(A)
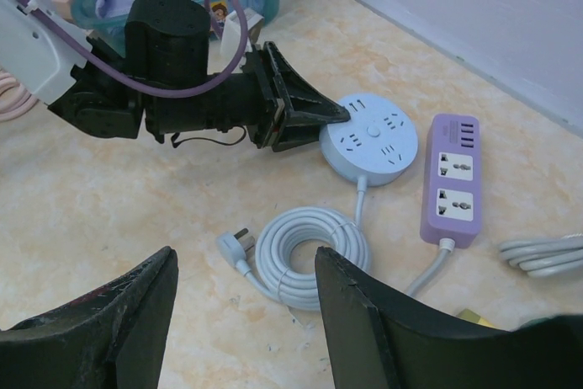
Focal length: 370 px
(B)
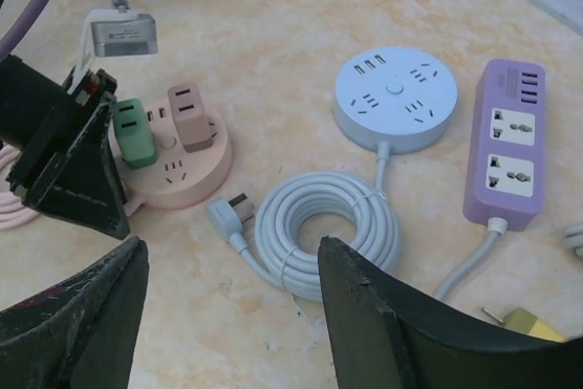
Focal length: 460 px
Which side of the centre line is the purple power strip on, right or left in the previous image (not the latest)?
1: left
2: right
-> 2
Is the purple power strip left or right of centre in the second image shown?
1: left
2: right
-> 2
